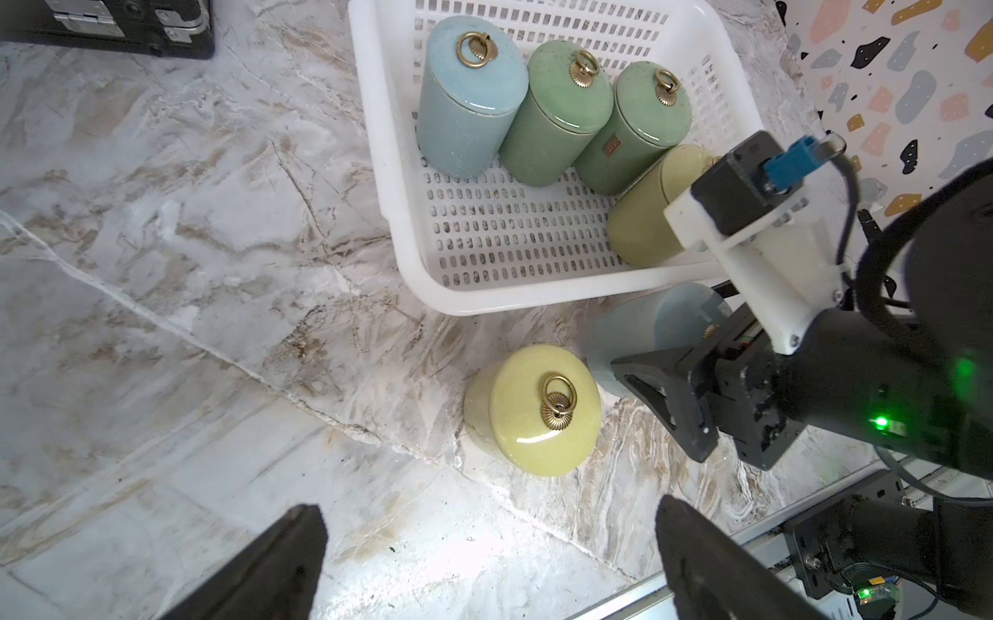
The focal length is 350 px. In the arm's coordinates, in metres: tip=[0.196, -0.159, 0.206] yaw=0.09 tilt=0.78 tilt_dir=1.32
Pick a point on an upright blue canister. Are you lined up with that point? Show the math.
Upright blue canister: at (634, 332)
Going straight down, the gripper lands at: (412, 453)
Offset right in the image ≈ 0.142 m
Offset up in the image ≈ 0.080 m
Image right, in the arm's axes = (cos(yaw), sin(yaw)) = (cos(0.09), sin(0.09)) = (0.996, 0.090)
Image up, in the arm's axes = (-sin(yaw), cos(yaw)) = (-0.090, 0.996)
Move = offset right × image right + offset up × image up = 0.142 × (0.996, 0.090) + 0.080 × (-0.090, 0.996) = (0.134, 0.092) m
Goal = tip + move = (0.196, -0.159) + (0.134, 0.092) = (0.330, -0.067) m
Distance to move = √(0.134² + 0.092²) = 0.163 m
Lined up (within 0.02 m)? 0.163 ≥ 0.02, so no
